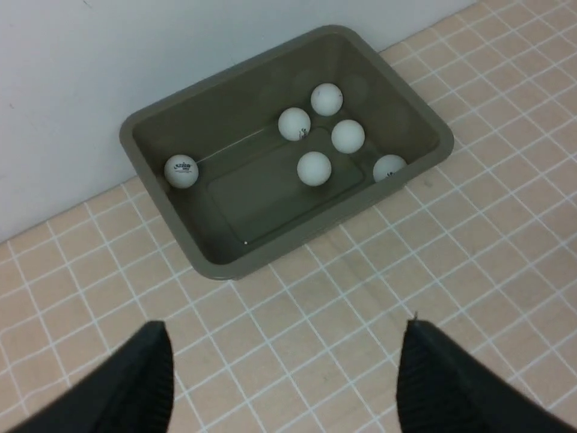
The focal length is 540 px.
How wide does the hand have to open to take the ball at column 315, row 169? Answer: 4.0 centimetres
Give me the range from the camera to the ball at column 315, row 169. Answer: 62.3 centimetres
